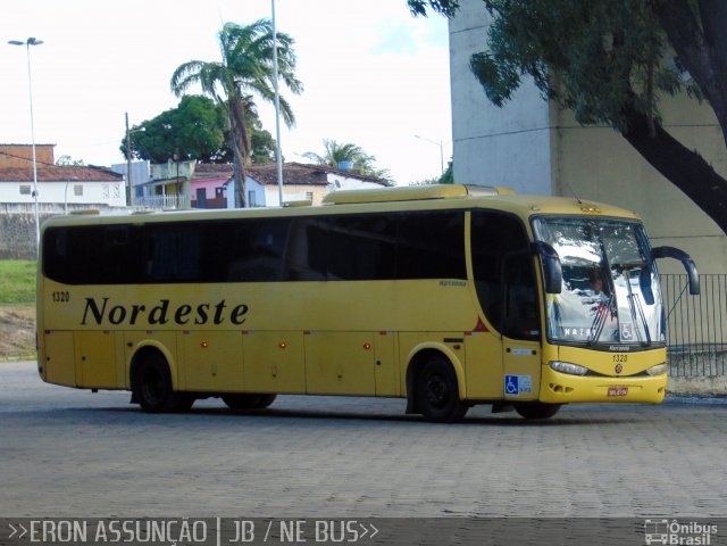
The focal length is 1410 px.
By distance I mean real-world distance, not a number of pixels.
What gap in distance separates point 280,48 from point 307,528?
47450 millimetres

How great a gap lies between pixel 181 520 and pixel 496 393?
9827 mm

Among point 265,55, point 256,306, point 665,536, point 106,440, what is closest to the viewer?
point 665,536

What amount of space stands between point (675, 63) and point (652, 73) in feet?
7.73

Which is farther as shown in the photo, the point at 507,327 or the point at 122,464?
the point at 507,327

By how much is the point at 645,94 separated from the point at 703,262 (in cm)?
664

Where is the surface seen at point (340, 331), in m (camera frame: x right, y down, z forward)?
(-0.36, 0.90, 21.80)

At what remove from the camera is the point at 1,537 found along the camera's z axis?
9961mm

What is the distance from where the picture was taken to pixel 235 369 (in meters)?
23.1

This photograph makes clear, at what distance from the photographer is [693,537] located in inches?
378

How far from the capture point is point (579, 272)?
65.2 feet

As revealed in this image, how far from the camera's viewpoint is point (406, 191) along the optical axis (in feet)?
70.1

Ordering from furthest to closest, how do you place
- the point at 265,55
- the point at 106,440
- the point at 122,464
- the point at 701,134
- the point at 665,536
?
the point at 265,55 > the point at 701,134 > the point at 106,440 > the point at 122,464 > the point at 665,536

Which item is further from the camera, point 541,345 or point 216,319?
point 216,319

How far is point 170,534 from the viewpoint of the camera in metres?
9.98

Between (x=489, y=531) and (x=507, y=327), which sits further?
(x=507, y=327)

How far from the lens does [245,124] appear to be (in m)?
57.8

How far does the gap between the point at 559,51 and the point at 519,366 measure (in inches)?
247

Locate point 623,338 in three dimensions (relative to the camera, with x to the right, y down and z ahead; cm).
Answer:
(365, 92, 1989)

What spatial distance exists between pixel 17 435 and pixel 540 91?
13.3m

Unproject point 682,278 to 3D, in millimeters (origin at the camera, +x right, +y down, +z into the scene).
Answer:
(6405, 103, 28438)

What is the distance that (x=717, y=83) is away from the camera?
72.2 feet

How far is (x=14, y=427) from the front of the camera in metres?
20.9
